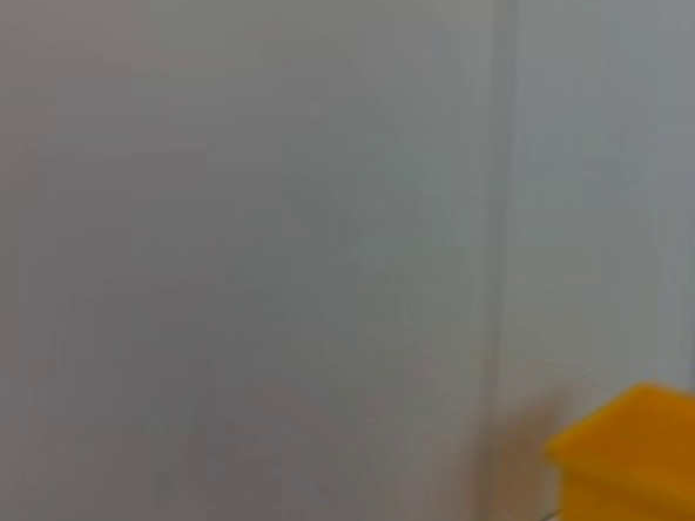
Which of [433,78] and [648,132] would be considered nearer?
[433,78]

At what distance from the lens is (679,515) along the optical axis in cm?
34.8

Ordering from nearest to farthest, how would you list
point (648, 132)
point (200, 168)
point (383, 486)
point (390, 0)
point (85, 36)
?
1. point (85, 36)
2. point (200, 168)
3. point (390, 0)
4. point (383, 486)
5. point (648, 132)

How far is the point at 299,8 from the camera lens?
286mm

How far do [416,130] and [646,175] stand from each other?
0.312m

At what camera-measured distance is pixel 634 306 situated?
62.2 cm

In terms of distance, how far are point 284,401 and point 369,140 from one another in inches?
4.96

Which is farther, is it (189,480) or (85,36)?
(189,480)

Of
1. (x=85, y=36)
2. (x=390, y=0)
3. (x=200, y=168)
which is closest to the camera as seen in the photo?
(x=85, y=36)

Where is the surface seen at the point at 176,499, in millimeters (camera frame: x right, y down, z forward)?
(-69, 97, 290)

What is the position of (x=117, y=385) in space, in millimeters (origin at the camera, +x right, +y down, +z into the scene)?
(-83, 45, 260)

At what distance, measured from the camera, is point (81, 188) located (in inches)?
9.28

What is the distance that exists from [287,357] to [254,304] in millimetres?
35

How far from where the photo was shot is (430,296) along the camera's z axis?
390 mm

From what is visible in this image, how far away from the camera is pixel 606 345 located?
1.930ft

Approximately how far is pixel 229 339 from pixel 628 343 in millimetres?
445

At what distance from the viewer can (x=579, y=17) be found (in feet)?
1.492

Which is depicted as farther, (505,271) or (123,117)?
(505,271)

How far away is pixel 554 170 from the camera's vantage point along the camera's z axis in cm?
46.7

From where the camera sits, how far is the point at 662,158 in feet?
1.991

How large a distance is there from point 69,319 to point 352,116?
149mm

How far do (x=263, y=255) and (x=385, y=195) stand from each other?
0.078m

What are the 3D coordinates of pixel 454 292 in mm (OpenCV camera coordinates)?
(61, 18, 407)
